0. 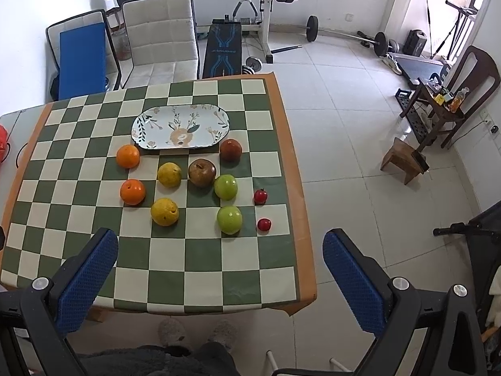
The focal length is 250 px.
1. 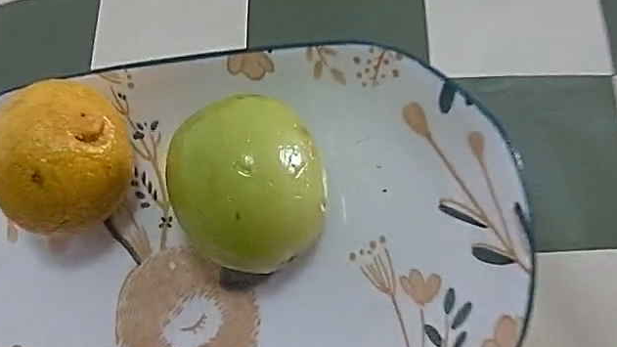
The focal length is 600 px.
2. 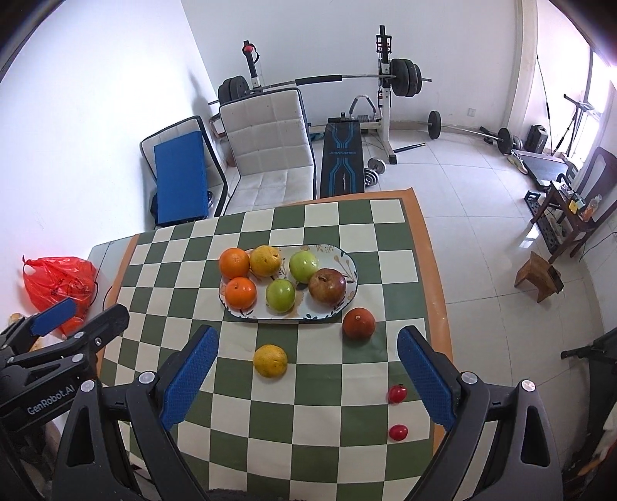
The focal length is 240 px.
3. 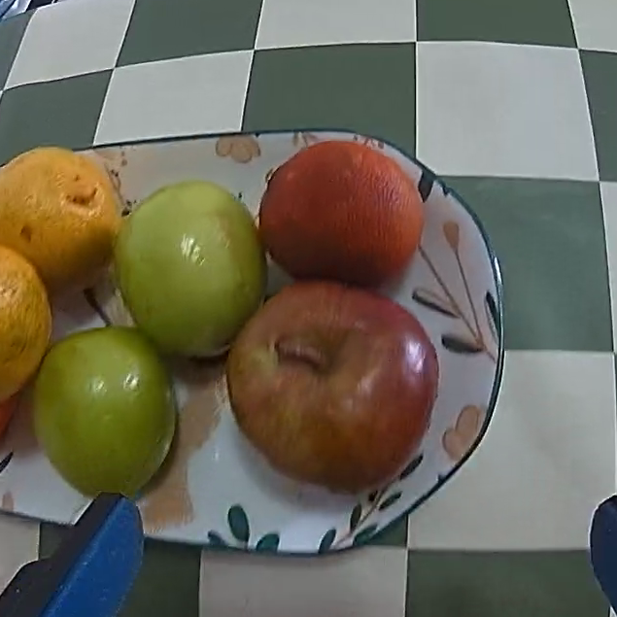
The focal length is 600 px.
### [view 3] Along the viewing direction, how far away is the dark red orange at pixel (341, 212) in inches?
7.0

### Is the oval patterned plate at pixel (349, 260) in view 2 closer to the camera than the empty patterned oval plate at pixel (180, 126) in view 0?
Yes.

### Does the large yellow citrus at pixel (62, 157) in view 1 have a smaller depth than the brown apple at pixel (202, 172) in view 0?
Yes.

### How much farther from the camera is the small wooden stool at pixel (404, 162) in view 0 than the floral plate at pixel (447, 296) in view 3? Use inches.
40.1

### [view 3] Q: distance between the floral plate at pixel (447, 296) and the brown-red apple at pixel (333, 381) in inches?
2.7

